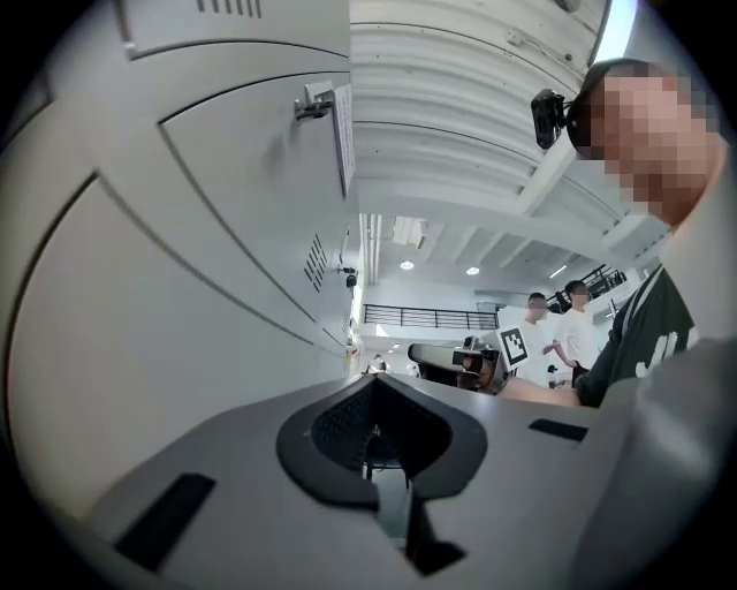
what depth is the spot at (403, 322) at The camera is 573.1 centimeters from the spot at (403, 322).
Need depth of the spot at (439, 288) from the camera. 608.7 centimeters or so.
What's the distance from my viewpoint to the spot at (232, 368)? 8.8 centimeters.
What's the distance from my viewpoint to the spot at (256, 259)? It's about 11.0 centimeters away.
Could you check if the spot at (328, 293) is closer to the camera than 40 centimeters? Yes
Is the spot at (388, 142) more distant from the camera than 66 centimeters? Yes
